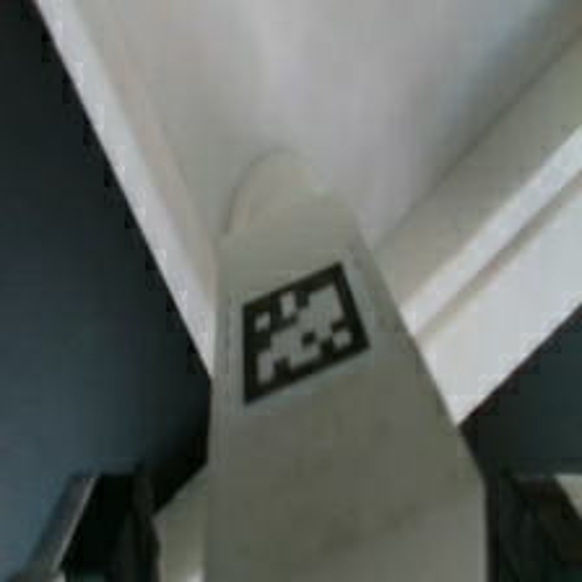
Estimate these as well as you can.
the depth at point x=539, y=292? Tell me briefly.
That's 5 inches.

The leg @ x=326, y=391 — depth? Tell me briefly.
2 inches from the camera.

does the camera sit more than 3 inches from point x=346, y=68
True or false?
True

What's farther from the viewpoint: point x=245, y=287 or point x=507, y=185? Tell me briefly.
Point x=507, y=185 is further.

